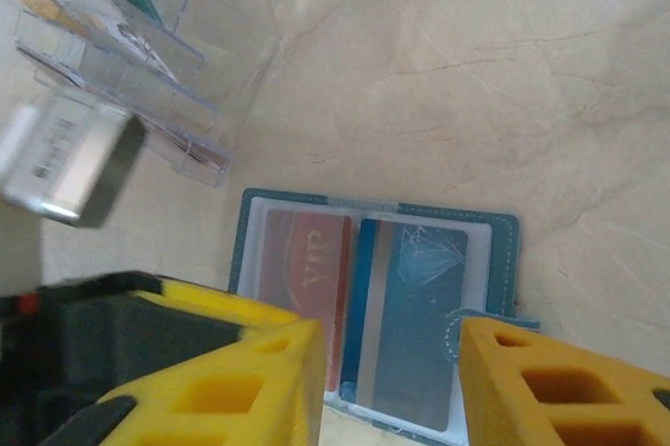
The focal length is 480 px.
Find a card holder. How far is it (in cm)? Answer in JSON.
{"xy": [386, 273], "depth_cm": 22.4}
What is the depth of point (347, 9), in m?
0.27
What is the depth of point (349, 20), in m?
0.27
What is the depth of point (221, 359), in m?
0.07
